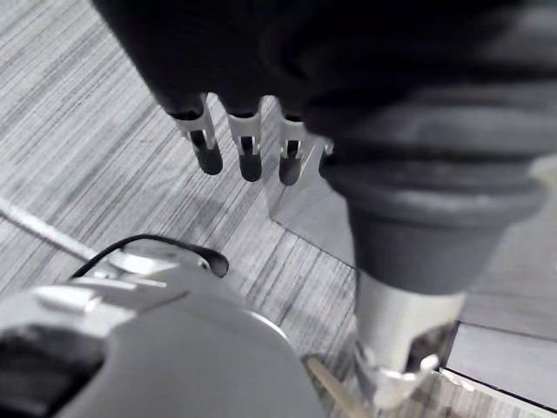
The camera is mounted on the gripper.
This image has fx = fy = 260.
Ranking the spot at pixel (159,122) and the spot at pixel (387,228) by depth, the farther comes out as the spot at pixel (159,122).
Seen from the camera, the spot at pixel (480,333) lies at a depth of 584 mm.
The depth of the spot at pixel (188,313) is 176 mm.
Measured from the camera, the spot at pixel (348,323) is 625 mm away.
